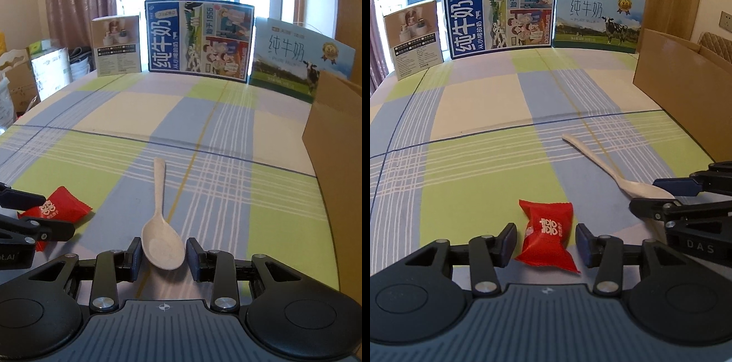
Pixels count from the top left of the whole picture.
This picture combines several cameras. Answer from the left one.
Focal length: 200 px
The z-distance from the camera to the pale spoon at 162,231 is 6 inches.
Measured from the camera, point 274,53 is 16 inches away.
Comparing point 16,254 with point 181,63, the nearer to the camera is point 16,254.
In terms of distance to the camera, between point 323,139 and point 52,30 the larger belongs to point 52,30.
